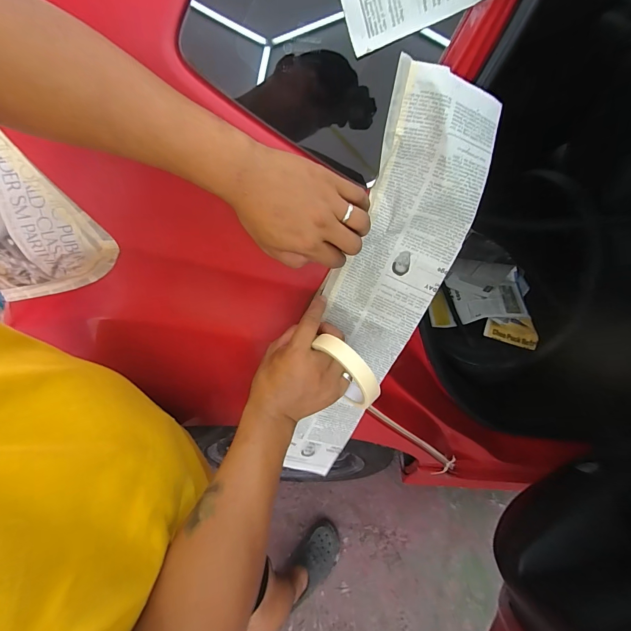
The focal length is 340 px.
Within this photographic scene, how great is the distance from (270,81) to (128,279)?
417mm

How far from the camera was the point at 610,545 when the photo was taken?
1.429 feet

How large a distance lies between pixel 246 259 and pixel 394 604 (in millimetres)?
1192

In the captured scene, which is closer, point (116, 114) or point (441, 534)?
point (116, 114)

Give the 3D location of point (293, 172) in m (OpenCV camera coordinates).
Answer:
(-0.021, -0.136, 0.324)

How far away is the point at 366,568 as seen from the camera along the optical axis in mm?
1086

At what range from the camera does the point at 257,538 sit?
0.316 m

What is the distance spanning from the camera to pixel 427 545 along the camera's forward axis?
3.727 ft

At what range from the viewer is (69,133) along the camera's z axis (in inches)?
10.55

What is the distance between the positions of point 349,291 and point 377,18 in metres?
0.263

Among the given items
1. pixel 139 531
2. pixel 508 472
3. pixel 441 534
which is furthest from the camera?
pixel 441 534

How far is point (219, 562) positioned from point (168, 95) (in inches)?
15.43

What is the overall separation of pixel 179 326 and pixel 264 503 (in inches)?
10.41

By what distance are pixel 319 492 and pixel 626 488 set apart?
0.877m

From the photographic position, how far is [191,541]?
0.995ft

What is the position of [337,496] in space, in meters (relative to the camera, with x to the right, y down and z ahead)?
(0.078, 0.637, 1.189)

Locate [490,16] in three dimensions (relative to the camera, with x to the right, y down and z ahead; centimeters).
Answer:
(16.4, -28.1, 31.8)

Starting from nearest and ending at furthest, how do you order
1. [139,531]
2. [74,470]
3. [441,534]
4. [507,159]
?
[74,470] < [139,531] < [441,534] < [507,159]

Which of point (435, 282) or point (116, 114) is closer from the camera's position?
point (116, 114)

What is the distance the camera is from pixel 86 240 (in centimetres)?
42.0

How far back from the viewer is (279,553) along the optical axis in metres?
1.088

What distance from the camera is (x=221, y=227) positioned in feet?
1.338

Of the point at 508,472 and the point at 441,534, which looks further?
the point at 441,534
